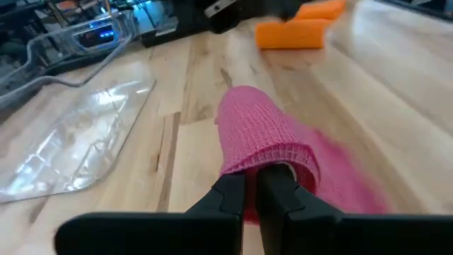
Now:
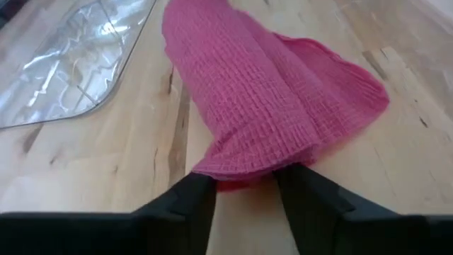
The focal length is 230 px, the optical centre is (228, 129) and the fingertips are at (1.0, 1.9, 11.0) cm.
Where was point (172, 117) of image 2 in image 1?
[157, 192]
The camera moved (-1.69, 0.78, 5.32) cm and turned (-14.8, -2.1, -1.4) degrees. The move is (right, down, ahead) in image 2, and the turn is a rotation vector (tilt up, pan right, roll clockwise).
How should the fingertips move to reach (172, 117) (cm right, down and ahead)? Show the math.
Match in image 1: (157, 192)
Lens distortion: small
Corrected for the turn = (157, 192) rotated by (14.8, 2.1, 1.4) degrees = (168, 129)
Shift in y = 129 - 117 = 12 px
Pixels from centre = 129 - 129 = 0 px
Depth = (focal length * move down - pixels from centre * move ahead) / shift = (230 * 0.78 - 0 * 5.32) / 12 = (179.4 - 0) / 12 = 179.4 / 12 = 15.0 cm
Right of the camera = (x - centre x) * depth / focal length = (172 - 228) * 15.0 / 230 = -3.7 cm
Down from the camera = (y - centre y) * depth / focal length = (117 - 129) * 15.0 / 230 = -0.8 cm
Offset = (right, down, depth) - fingertips = (-3.7, -0.8, 15.0) - (1.0, 1.9, 11.0) = (-4.7, -2.7, 4.0) cm
Is that point where the fingertips would close? no
